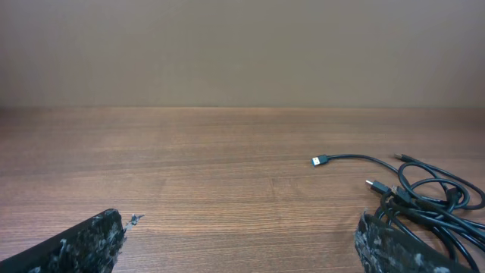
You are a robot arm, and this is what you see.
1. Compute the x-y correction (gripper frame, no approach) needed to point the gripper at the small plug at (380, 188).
201 mm right; 153 mm down
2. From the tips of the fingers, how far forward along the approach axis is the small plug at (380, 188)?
219 mm
